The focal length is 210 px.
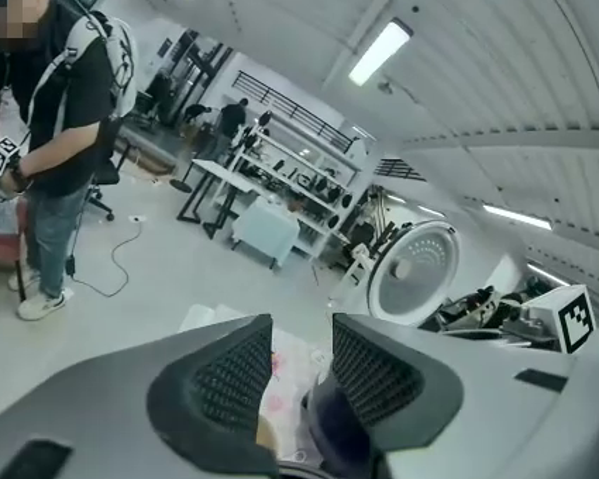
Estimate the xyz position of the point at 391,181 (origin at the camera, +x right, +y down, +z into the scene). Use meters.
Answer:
(2.123, -1.318, 4.581)

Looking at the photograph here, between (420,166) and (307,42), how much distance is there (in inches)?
119.58

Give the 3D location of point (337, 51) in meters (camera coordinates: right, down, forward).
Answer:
(0.495, -2.392, 2.101)

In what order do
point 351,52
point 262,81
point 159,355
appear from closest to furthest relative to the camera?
point 159,355, point 351,52, point 262,81

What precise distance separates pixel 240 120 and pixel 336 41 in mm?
2079

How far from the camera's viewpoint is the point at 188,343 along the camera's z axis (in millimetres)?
80

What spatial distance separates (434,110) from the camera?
219.1 cm

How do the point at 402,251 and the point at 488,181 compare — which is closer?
the point at 402,251

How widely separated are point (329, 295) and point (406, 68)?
3.02 metres

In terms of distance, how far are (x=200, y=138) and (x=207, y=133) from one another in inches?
6.36

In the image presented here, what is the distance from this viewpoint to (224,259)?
7.341 ft

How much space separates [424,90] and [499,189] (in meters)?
2.17

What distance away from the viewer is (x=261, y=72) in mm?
3393

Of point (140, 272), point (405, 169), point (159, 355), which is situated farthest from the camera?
point (405, 169)

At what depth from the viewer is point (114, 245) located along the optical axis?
4.542 feet

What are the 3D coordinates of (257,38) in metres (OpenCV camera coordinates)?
(-0.703, -3.236, 2.556)

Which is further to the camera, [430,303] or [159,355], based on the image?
[430,303]

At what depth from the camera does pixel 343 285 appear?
2.90 m

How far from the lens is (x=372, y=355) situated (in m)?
0.08

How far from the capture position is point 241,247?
8.941ft

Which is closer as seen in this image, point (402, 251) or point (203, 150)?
point (402, 251)

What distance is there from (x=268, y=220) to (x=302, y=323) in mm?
1167

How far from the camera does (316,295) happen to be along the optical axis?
9.093 feet
